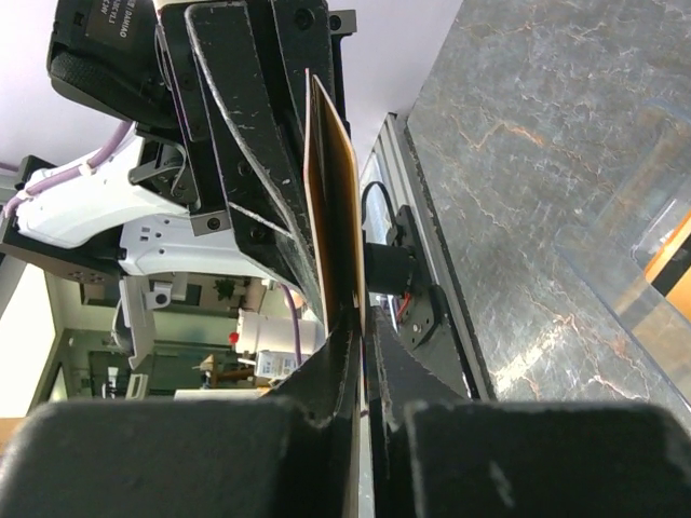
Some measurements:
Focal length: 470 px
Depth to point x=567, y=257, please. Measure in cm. Point x=567, y=257 appears at a camera distance of 34.8cm.
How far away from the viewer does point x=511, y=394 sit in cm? From where the picture was taken, point x=511, y=394 is about 38.9cm away.
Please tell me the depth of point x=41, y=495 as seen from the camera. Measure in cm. From the lens, point x=41, y=495 is about 3.1cm away.
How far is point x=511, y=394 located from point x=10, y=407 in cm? From point x=511, y=394 to point x=10, y=407 it is 488.3cm.
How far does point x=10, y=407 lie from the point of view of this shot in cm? The image puts point x=10, y=407 at a depth of 407.9cm.
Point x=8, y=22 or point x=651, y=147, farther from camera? Comparing point x=651, y=147 and point x=8, y=22, the more distant object is point x=8, y=22.
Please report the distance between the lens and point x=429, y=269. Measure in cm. From where the picture was taken, point x=429, y=269 is about 55.1cm away.
